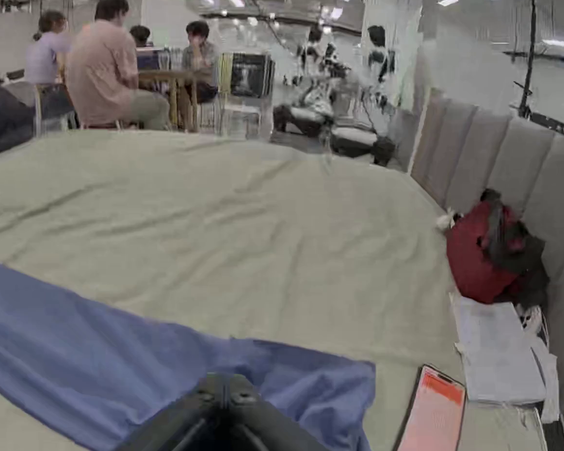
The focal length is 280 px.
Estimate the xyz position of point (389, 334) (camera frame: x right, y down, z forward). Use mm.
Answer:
(151, 143, 342)

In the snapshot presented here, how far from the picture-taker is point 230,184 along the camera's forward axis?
657 millimetres

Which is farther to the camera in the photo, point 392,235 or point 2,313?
point 392,235

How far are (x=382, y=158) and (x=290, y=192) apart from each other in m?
2.50

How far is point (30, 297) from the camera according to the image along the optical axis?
9.74 inches

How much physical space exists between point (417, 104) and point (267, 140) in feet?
6.12

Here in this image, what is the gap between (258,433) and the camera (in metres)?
0.06

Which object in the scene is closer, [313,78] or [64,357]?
[64,357]

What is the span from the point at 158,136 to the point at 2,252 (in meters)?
0.80

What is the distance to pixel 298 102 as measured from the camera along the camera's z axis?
3.67 metres

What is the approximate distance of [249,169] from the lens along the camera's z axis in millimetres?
766

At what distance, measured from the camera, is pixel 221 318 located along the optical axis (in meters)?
0.31

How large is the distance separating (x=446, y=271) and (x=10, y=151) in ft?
5.21

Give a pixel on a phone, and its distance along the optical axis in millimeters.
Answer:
[428,419], 233 millimeters

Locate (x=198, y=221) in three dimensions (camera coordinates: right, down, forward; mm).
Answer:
(-151, -8, 487)

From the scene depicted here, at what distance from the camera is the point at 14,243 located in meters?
0.32

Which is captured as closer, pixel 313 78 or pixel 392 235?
pixel 392 235

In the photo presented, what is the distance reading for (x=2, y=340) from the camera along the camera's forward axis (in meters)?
0.18
